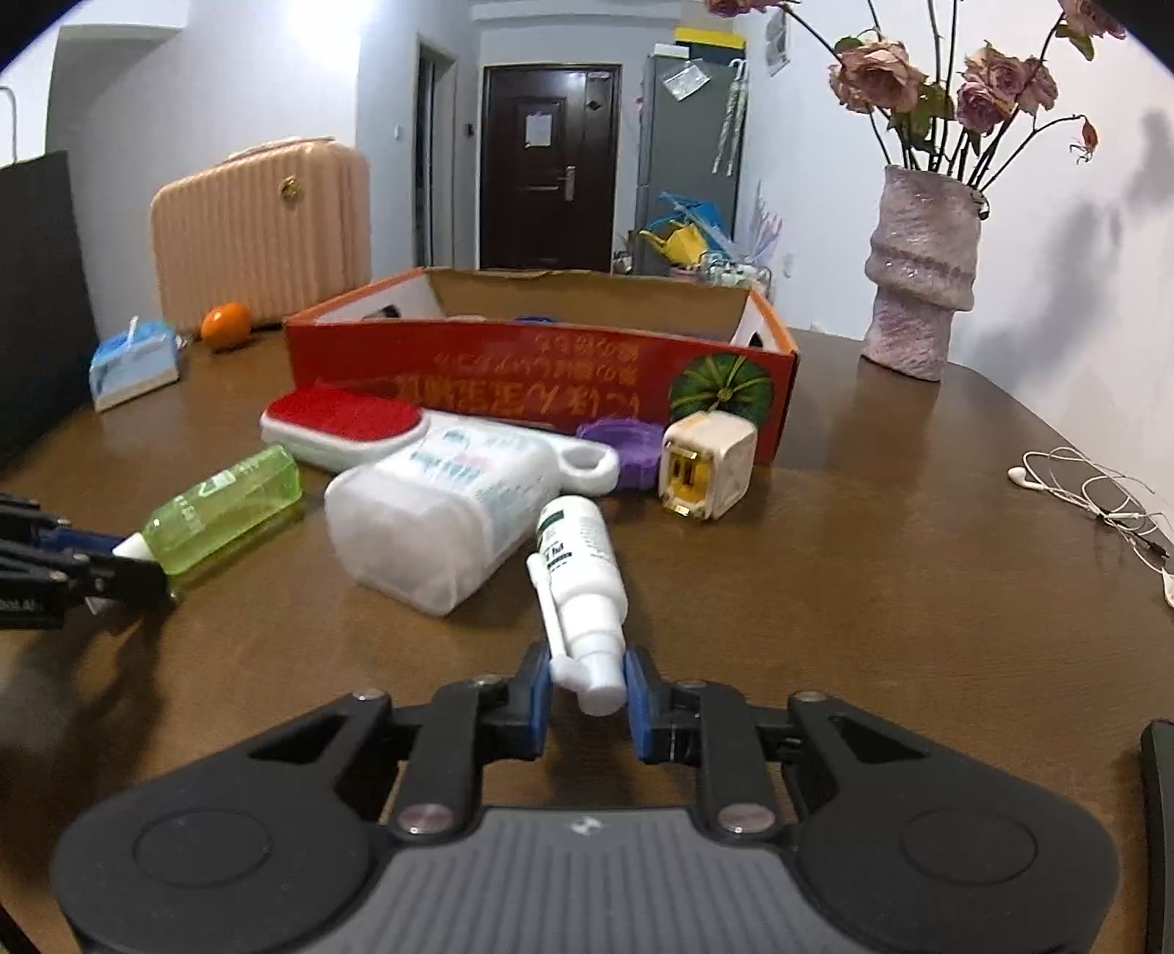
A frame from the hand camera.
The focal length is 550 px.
[INFO] more remote of the white spray and the plug: The plug.
[INFO] the vase depth: 47.1 centimetres.
[INFO] gripper opening for the white spray: 2.8 centimetres.
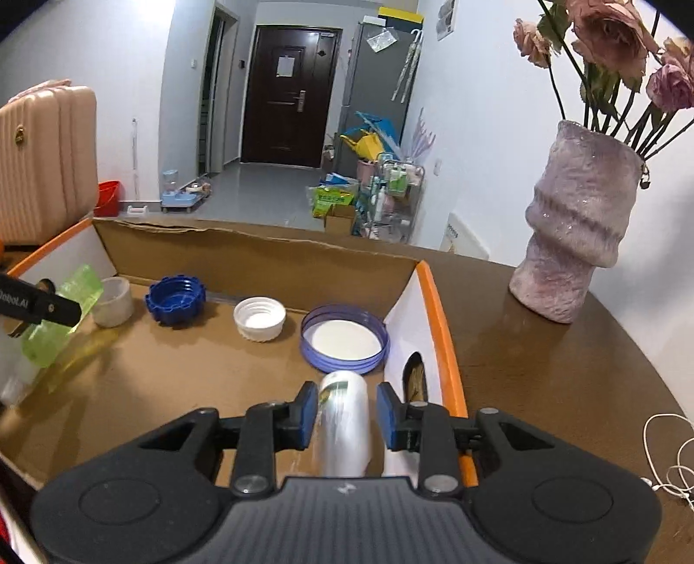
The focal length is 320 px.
[INFO] the purple lid depth: 25.3 centimetres.
[INFO] gripper opening for the white cap: 4.2 centimetres.
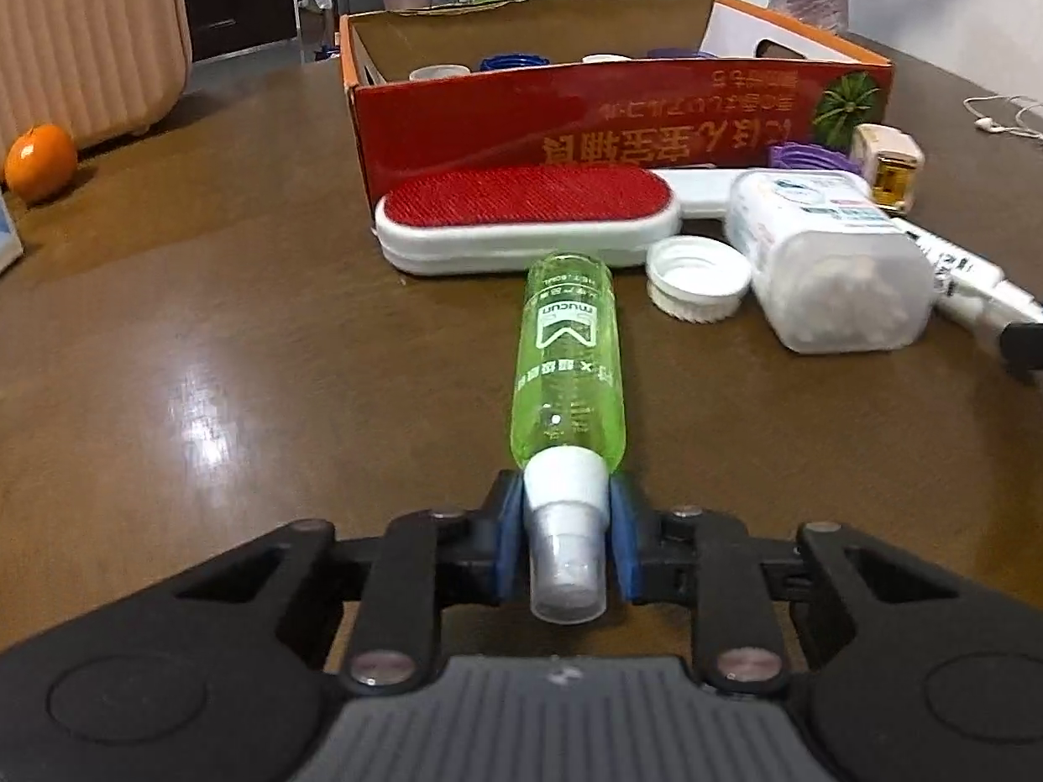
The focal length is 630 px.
[INFO] the lid depth: 23.7 centimetres.
[INFO] gripper opening for the lid: 4.1 centimetres.
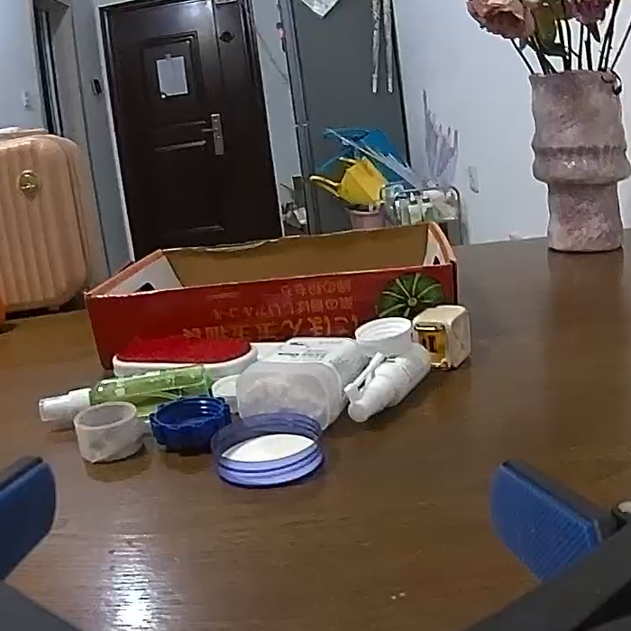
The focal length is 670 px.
[INFO] the red cardboard box depth: 57.4 centimetres.
[INFO] gripper opening for the blue cap: 5.4 centimetres.
